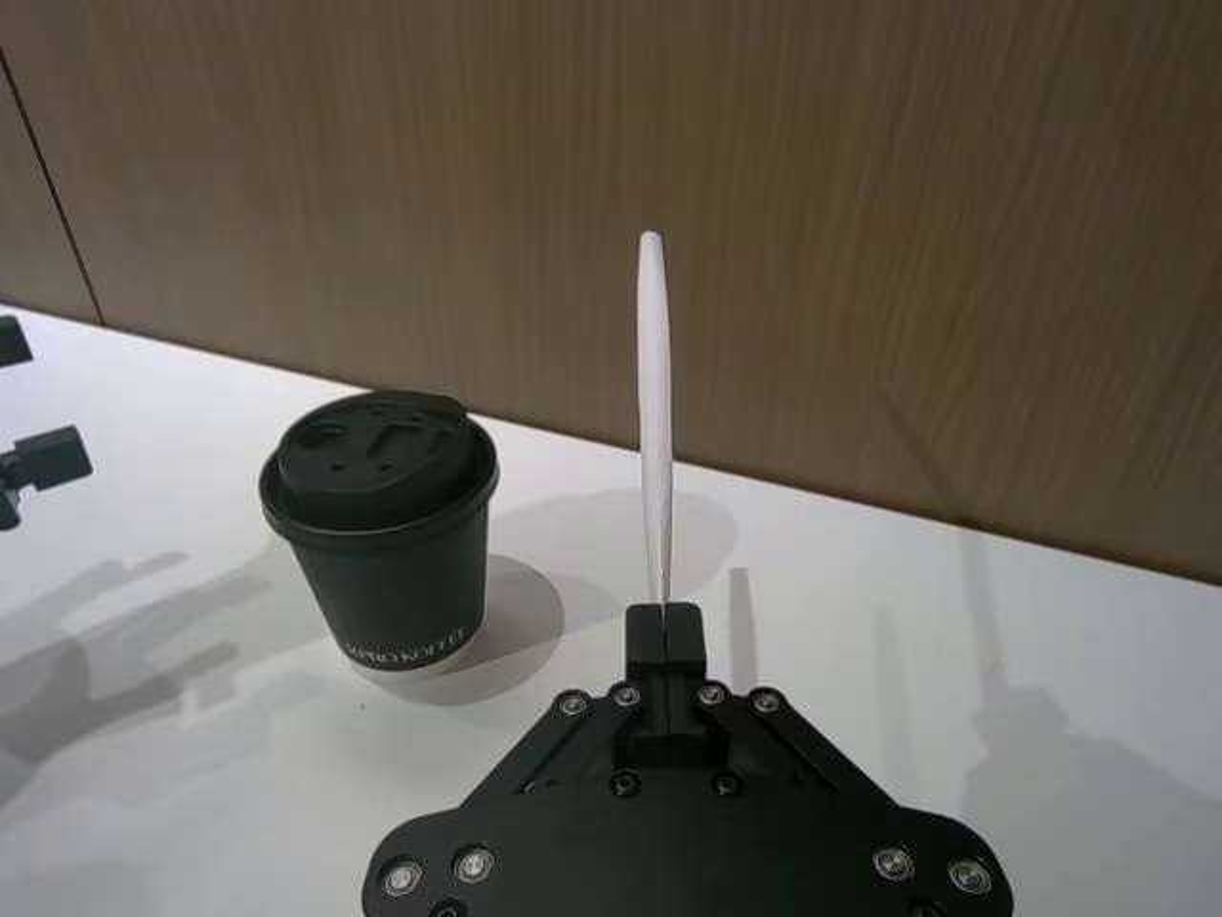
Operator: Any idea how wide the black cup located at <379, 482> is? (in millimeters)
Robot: I'd put it at 81 mm.
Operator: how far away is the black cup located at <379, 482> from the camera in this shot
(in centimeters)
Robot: Roughly 26.1 cm.
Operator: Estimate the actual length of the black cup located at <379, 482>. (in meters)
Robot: Around 0.113 m, longest side.
